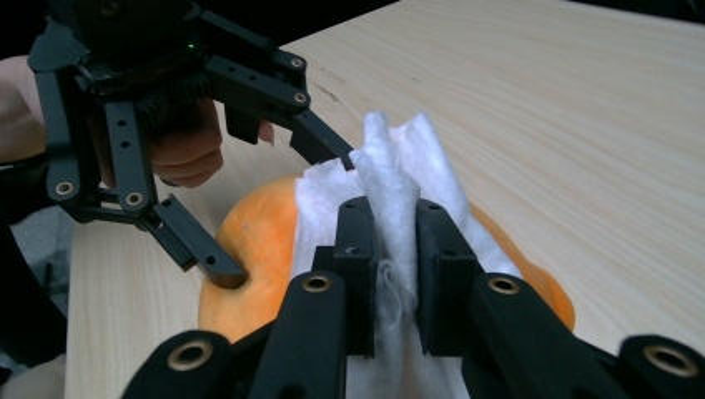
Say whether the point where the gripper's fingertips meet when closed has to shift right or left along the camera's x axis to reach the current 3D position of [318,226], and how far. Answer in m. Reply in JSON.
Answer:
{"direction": "left", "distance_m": 0.019}

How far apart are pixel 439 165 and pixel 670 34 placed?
395 mm

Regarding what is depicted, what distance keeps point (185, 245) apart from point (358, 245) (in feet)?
0.257

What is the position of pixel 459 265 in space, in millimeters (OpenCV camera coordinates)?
(22, 13, 72)

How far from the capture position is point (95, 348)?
212mm

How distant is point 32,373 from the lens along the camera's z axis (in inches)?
11.66

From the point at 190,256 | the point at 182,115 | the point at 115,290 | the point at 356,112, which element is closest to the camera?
the point at 190,256

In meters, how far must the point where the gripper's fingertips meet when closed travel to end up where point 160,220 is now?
0.083

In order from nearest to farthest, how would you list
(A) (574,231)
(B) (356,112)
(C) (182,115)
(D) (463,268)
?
1. (D) (463,268)
2. (C) (182,115)
3. (A) (574,231)
4. (B) (356,112)

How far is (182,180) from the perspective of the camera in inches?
8.04

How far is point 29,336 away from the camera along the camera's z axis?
392 millimetres

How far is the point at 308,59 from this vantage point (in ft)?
1.515

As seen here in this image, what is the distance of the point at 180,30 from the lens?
0.539 feet

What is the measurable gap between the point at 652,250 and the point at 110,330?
318 millimetres

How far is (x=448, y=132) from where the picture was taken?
0.304 meters

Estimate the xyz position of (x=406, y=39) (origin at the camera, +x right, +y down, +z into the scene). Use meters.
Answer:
(0.070, -0.204, 0.455)

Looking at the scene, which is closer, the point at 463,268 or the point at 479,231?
the point at 463,268

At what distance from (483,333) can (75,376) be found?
0.783 ft

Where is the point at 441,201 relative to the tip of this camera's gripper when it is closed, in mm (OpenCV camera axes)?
(21, -8, 7)

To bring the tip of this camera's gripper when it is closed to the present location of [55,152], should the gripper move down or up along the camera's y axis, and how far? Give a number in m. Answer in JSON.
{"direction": "up", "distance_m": 0.026}

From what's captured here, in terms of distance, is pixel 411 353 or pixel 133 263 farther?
pixel 133 263

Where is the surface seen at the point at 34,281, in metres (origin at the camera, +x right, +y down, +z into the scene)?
(-0.341, 0.087, 0.385)

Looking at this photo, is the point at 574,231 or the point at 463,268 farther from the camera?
the point at 574,231

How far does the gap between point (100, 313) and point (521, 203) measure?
28.1 centimetres

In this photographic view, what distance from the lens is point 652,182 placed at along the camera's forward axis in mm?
229

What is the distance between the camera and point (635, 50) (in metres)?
0.347
